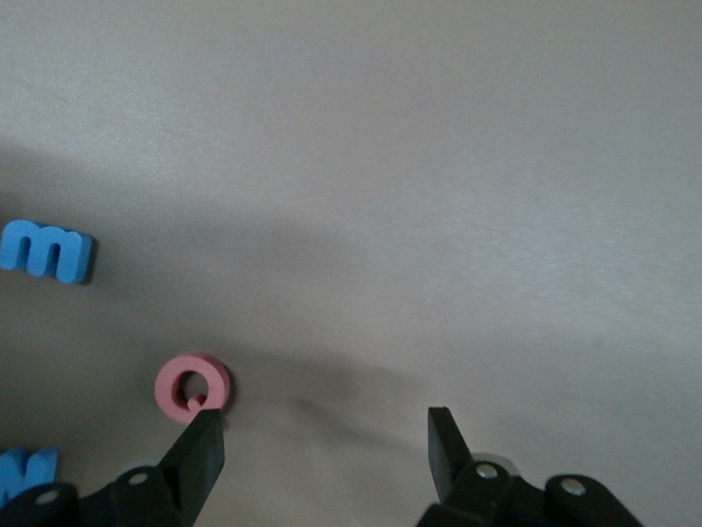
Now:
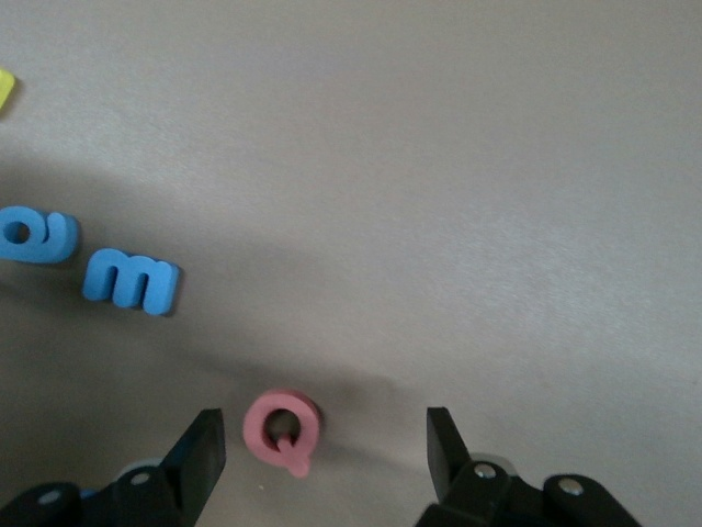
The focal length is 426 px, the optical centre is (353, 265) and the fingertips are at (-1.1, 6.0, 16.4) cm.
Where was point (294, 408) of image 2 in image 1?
[203, 370]
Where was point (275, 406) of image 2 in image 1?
[185, 368]
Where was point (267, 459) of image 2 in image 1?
[176, 417]
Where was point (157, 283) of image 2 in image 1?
[68, 253]
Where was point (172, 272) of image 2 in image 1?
[83, 243]
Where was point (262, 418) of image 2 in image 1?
[173, 379]
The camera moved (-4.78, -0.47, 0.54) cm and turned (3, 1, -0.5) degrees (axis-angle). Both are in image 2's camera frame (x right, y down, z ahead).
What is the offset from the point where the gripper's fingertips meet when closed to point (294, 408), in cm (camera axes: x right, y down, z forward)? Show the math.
In image 1: (203, 370)
Lens distortion: small
Without the rotation = (203, 370) rotated by (-3, -1, 0.5) degrees = (191, 393)
Parallax in x = 191 - 294 = -103 px
Pixels from centre = 191 - 353 = -162 px
Depth = (focal length * move right - pixels from centre * move ahead) / parallax = (426 * (-4.78) - (-162) * 0.54) / (-103) = (-2036.28 - (-87.48)) / (-103) = -1948.8 / (-103) = 18.9 cm
Right of the camera = (x - centre x) * depth / focal length = (294 - 353) * 18.9 / 426 = -2.6 cm
Down from the camera = (y - centre y) * depth / focal length = (408 - 265) * 18.9 / 426 = 6.3 cm
Offset = (right, down, depth) - fingertips = (-2.6, 6.3, 18.9) - (-1.1, 6.0, 16.4) = (-1.5, 0.3, 2.5) cm
If I closed now, would that point be between the fingertips? no
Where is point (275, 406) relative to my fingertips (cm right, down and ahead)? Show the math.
In image 1: (185, 368)
Lens distortion: small
Without the rotation = (185, 368) rotated by (-3, -1, 0.5) degrees = (173, 391)
Parallax in x = 173 - 275 = -102 px
Pixels from centre = 173 - 353 = -180 px
Depth = (focal length * move right - pixels from centre * move ahead) / parallax = (426 * (-4.78) - (-180) * 0.54) / (-102) = (-2036.28 - (-97.2)) / (-102) = -1939.08 / (-102) = 19.0 cm
Right of the camera = (x - centre x) * depth / focal length = (275 - 353) * 19.0 / 426 = -3.5 cm
Down from the camera = (y - centre y) * depth / focal length = (406 - 265) * 19.0 / 426 = 6.3 cm
Offset = (right, down, depth) - fingertips = (-3.5, 6.3, 19.0) - (-1.1, 6.0, 16.4) = (-2.4, 0.3, 2.6) cm
If I closed now, would that point be between the fingertips? no
